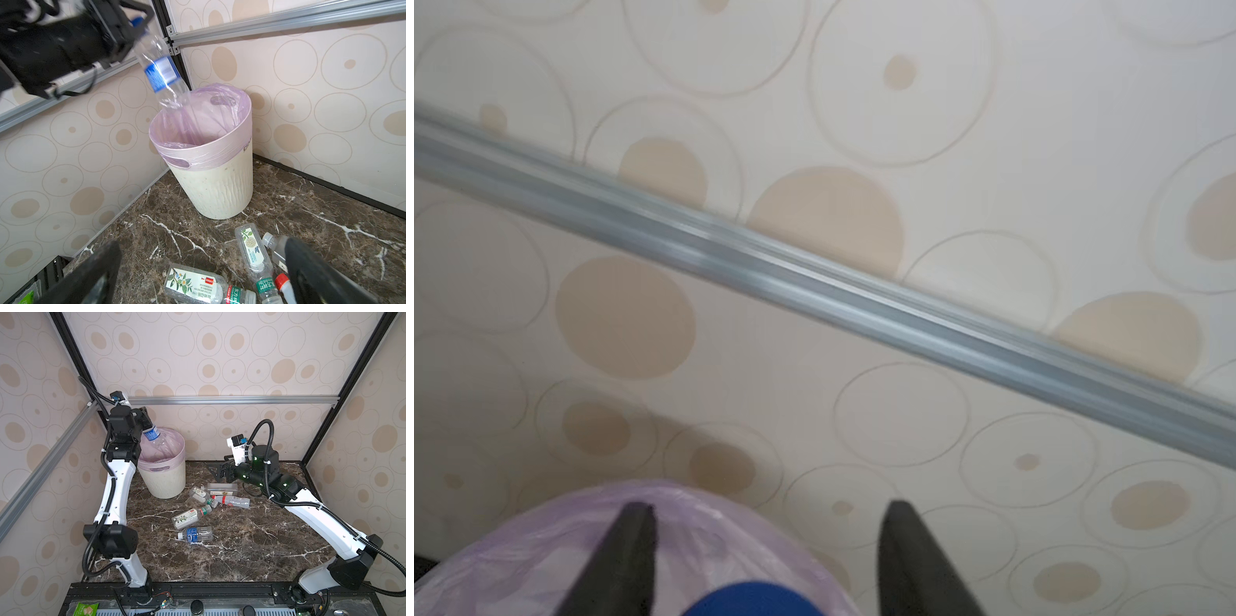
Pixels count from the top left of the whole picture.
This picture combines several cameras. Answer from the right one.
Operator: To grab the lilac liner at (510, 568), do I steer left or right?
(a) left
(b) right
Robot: a
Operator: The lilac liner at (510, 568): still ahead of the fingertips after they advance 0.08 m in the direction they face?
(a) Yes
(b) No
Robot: a
